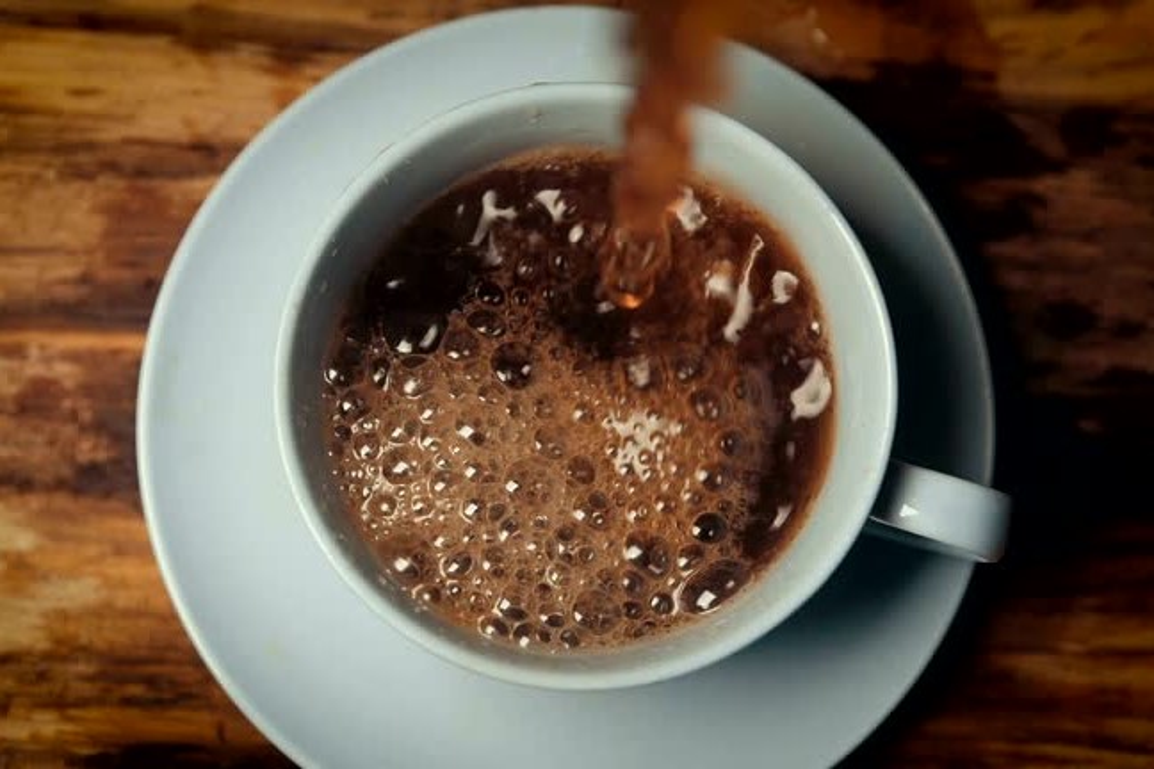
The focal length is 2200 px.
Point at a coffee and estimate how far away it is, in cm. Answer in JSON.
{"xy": [576, 410], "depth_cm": 36.1}
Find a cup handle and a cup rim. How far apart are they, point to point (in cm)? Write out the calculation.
Cup handle: at (941, 513), depth ≈ 32.5 cm
Cup rim: at (387, 602), depth ≈ 33.0 cm
Offset in the image plane ≈ 8.3 cm
Depth offset = 33.0 − 32.5 = 0.5 cm
Total distance = √(offset in the image plane² + depth offset²) = √(8.3² + 0.5²) = 8.3 cm
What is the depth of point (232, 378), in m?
0.364
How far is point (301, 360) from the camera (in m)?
0.337
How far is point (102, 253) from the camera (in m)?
0.392
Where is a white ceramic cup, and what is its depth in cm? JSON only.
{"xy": [848, 335], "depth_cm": 34.6}
